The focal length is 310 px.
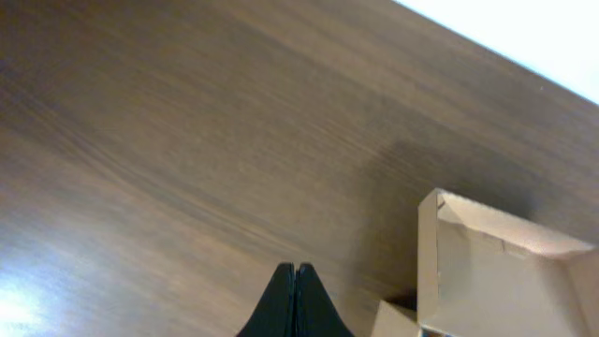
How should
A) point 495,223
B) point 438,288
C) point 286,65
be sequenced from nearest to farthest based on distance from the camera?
point 438,288, point 495,223, point 286,65

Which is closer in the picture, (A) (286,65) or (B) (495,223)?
(B) (495,223)

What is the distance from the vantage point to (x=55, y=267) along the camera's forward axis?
35.7 cm

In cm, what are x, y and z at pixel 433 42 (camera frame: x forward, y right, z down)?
(45.4, 20.0, -19.1)

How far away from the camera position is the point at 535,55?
43.4 centimetres

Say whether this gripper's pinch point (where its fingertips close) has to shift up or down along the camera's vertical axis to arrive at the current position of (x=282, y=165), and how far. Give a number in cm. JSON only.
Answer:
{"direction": "up", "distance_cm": 3.9}

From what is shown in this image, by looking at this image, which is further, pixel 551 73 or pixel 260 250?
pixel 551 73

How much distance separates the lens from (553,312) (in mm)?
325

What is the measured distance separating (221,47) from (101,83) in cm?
16.5

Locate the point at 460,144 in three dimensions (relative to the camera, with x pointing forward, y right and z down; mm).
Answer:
(429, 227, -35)

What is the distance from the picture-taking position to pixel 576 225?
423mm

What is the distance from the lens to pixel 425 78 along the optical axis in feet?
1.451

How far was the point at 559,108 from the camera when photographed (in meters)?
0.454

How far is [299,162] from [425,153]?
0.177 m

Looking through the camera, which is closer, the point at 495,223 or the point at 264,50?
the point at 495,223

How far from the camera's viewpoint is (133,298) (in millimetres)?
359

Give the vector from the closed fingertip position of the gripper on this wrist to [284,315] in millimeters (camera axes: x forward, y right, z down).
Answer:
(-33, -2, -3)

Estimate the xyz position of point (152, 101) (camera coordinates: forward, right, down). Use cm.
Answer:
(40.0, -19.7, -9.0)

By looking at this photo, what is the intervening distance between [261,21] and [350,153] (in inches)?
8.98

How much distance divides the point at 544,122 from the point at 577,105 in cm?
6.6

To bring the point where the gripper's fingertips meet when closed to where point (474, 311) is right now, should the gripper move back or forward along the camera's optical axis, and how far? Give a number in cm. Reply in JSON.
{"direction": "forward", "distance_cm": 20.9}

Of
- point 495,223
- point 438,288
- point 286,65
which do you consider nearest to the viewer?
point 438,288

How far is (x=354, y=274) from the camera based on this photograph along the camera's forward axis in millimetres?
385

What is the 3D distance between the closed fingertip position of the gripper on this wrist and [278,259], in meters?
0.297

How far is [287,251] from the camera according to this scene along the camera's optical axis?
0.383m

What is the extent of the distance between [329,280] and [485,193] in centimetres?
24.7

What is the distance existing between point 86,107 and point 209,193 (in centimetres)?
19.6
